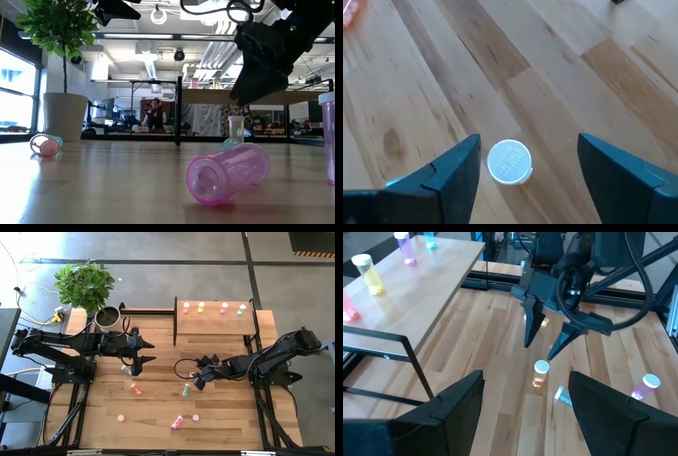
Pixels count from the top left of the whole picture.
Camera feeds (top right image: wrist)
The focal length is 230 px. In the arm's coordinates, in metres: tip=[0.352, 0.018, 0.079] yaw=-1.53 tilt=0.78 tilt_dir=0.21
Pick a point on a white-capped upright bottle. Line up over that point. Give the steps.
White-capped upright bottle: pixel (508, 162)
Where the gripper would land: (542, 168)
Error right in the image ≈ -0.017 m
Error up in the image ≈ -0.005 m (measured in the arm's xy plane; from this camera angle, the point appears above the landing spot)
Image right, in the arm's axes = (cos(yaw), sin(yaw)) = (cos(-1.53), sin(-1.53)) = (0.041, -0.999)
Image up, in the arm's axes = (-sin(yaw), cos(yaw)) = (0.999, 0.041)
Move = error right × image right + error up × image up = -0.017 × (0.041, -0.999) + (-0.005) × (0.999, 0.041) = (-0.006, 0.017) m
New position = tip + move = (0.352, 0.018) + (-0.006, 0.017) = (0.346, 0.035) m
Distance to move = √((-0.006)² + 0.017²) = 0.018 m
Lined up already (within 0.02 m)? 0.018 < 0.02, so yes
